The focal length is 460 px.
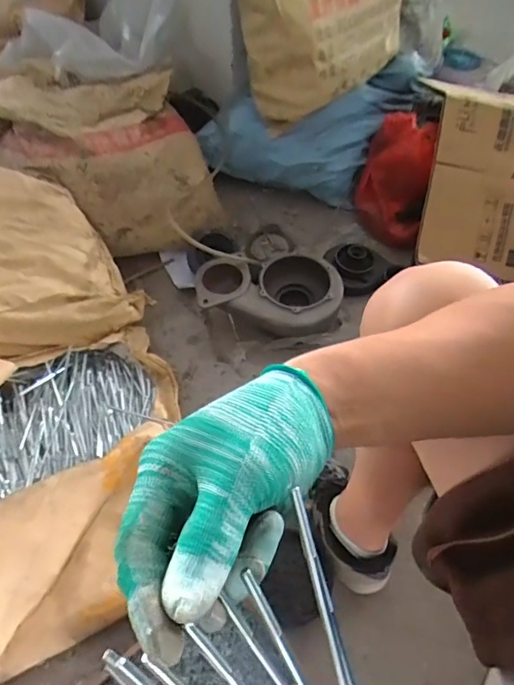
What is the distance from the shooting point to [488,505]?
38.0cm

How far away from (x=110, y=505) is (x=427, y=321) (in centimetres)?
58.1

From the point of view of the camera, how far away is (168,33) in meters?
1.049

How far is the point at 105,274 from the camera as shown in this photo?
0.888m

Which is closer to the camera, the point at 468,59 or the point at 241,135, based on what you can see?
the point at 241,135

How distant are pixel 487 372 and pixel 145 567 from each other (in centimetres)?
22.8

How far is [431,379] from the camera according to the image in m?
0.285

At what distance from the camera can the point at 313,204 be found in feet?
3.771

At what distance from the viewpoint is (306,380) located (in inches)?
10.30

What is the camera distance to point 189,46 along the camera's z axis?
3.570 ft

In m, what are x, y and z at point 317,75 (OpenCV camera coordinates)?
(0.123, -0.546, 0.940)

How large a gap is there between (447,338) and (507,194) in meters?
0.790

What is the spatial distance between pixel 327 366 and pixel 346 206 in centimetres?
96.1

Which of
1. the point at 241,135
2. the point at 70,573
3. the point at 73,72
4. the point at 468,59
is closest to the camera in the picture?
the point at 70,573

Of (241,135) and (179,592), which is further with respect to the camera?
(241,135)

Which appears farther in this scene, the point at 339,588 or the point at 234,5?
the point at 234,5

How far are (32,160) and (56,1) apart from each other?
2.047 feet

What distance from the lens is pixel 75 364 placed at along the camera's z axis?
0.869m

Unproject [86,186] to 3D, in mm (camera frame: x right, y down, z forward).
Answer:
(-323, -295, 869)

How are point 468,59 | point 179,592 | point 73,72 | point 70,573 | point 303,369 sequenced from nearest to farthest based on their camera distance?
point 179,592 → point 303,369 → point 70,573 → point 73,72 → point 468,59

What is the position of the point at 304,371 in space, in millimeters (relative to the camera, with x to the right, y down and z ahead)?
(28, 17, 268)

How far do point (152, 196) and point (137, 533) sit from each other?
34.26 inches

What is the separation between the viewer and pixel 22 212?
0.806 m
